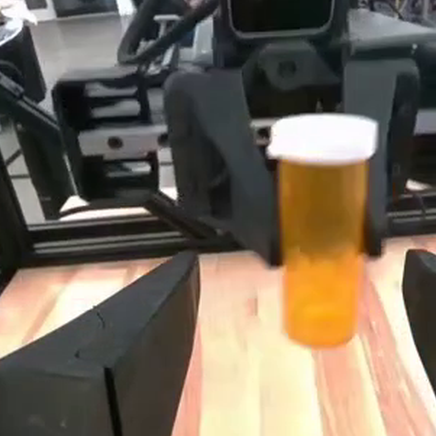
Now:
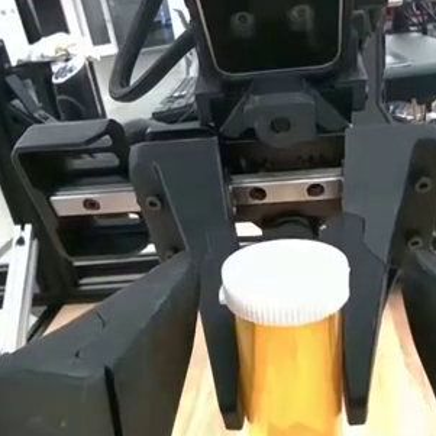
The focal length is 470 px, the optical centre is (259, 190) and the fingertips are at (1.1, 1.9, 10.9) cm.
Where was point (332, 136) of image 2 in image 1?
[325, 85]
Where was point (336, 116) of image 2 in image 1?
[329, 71]
